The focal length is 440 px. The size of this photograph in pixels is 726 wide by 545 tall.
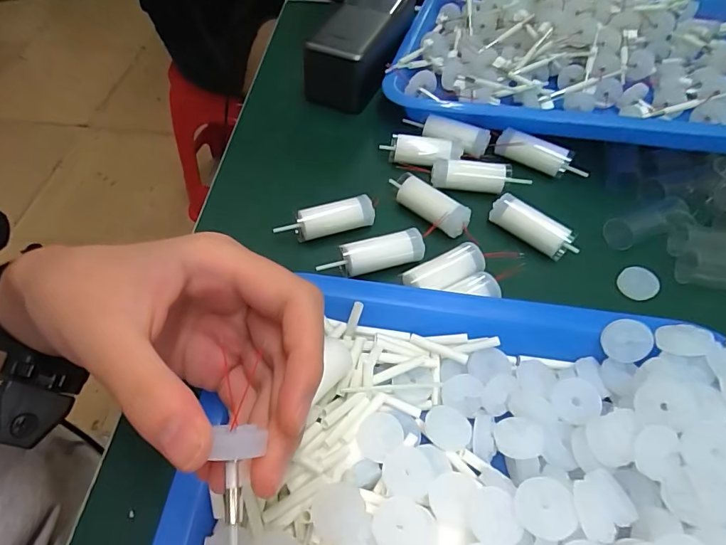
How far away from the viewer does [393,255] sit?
0.273 m

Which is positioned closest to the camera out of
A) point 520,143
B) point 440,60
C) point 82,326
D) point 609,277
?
point 82,326

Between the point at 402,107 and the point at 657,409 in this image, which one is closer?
the point at 657,409

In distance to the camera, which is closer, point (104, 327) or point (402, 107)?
point (104, 327)

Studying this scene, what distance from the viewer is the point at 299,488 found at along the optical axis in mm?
179

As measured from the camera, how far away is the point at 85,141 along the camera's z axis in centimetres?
149.5

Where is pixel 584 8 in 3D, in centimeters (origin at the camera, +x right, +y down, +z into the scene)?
(17.7, -21.2, 36.8)

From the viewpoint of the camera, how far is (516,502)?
17.4cm

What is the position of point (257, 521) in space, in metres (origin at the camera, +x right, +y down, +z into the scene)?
(-0.043, 0.101, 0.173)

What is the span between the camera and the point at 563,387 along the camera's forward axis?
219 millimetres

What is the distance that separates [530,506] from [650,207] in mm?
225

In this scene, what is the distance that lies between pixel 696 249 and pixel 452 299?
17.4 centimetres

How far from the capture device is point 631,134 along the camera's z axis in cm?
33.2

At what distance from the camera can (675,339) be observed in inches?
8.65

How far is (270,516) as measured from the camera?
177 millimetres

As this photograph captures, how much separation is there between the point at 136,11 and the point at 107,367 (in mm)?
2394

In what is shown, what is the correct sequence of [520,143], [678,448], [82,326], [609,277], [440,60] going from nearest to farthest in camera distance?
1. [82,326]
2. [678,448]
3. [609,277]
4. [520,143]
5. [440,60]

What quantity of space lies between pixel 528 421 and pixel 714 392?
0.076m

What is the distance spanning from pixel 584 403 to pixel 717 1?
405mm

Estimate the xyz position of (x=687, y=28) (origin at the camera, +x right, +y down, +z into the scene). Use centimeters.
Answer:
(26.3, -19.9, 38.1)

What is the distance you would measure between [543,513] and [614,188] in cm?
24.2

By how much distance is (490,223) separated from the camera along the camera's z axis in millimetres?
308

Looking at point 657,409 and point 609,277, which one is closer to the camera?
point 657,409
